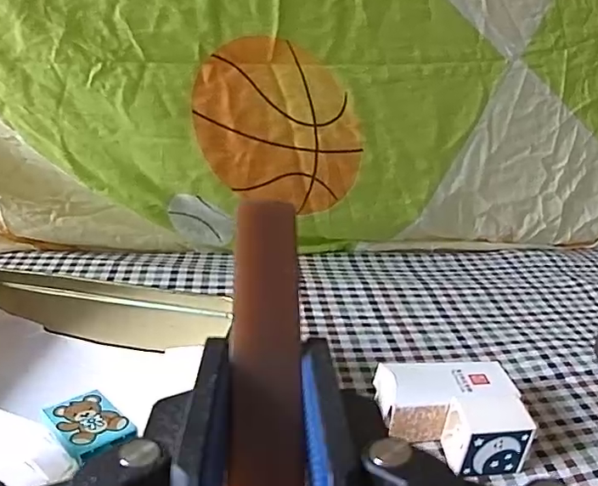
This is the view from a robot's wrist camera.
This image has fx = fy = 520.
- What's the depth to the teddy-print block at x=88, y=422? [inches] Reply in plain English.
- The camera depth at the teddy-print block at x=88, y=422 is 8.0 in.
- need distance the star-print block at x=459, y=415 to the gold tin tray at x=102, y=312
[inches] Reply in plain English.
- The straight-line distance between the star-print block at x=459, y=415 and the gold tin tray at x=102, y=312 is 8.7 in.
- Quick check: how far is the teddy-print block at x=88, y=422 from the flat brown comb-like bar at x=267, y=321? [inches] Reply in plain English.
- The teddy-print block at x=88, y=422 and the flat brown comb-like bar at x=267, y=321 sit about 5.2 in from each other.
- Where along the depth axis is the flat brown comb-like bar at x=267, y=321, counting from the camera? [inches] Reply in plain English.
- The distance between the lens and the flat brown comb-like bar at x=267, y=321 is 4.7 in.
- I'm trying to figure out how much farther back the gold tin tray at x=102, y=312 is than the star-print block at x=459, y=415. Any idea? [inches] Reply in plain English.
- Relative to the camera, the gold tin tray at x=102, y=312 is deeper than the star-print block at x=459, y=415 by 2.9 in.
